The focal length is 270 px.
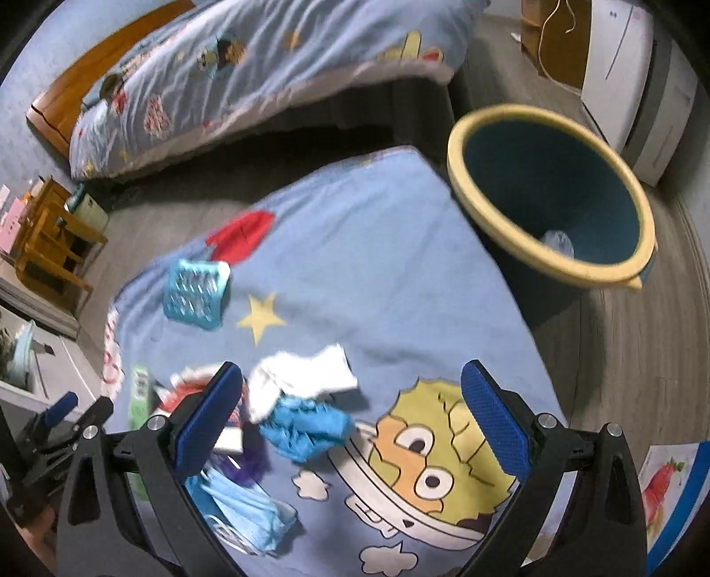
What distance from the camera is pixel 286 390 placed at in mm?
189

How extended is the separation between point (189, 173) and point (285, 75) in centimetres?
72.8

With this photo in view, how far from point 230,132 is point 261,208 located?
382 mm

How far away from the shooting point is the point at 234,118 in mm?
457

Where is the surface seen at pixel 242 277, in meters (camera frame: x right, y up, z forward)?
(-0.113, 0.014, 0.268)

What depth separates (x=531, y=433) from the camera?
0.197 ft

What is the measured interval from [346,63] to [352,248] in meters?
0.264

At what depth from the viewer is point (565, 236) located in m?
0.332

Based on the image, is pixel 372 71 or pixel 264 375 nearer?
pixel 264 375

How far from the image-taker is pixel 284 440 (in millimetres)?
166

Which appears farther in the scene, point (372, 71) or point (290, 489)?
point (372, 71)

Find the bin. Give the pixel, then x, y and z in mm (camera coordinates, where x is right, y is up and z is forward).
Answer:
(550,262), at (153, 22, 168)

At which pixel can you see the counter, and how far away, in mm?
(377, 275), 233 mm

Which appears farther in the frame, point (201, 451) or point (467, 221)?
point (467, 221)

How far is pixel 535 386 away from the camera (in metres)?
0.161

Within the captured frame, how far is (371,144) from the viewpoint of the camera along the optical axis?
25.65 inches

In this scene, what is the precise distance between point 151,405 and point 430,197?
1.108 ft

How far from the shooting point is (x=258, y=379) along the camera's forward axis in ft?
0.682

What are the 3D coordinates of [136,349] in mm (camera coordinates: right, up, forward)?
(-282, -77, 270)
